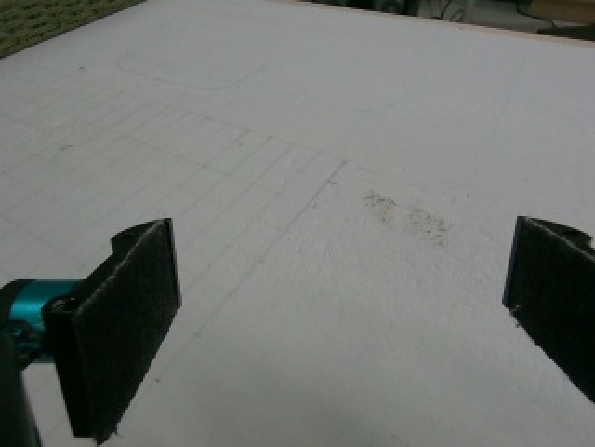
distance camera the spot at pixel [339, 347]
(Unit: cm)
approx. 16.8 cm
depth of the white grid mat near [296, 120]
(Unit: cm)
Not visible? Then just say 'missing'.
approx. 29.7 cm
